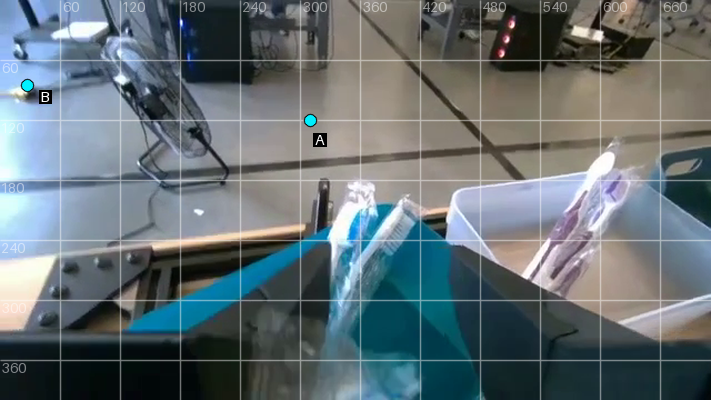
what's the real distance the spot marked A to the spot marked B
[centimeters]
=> Somewhere around 176 cm.
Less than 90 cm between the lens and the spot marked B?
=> no
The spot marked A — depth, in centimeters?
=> It's roughly 224 cm from the lens.
